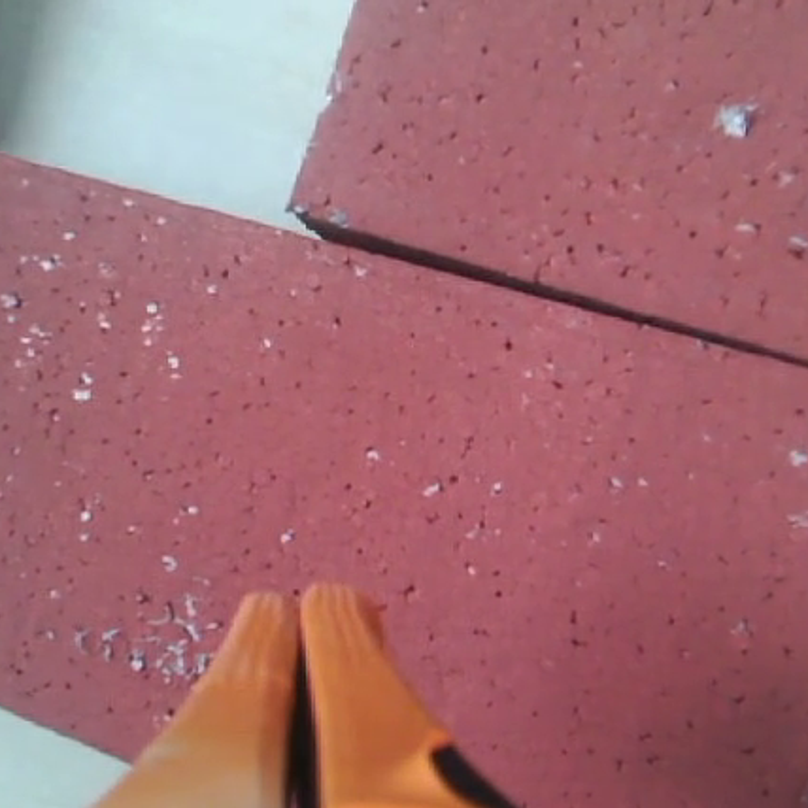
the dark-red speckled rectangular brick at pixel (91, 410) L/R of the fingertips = Left
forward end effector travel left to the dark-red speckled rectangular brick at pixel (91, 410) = 9.1cm
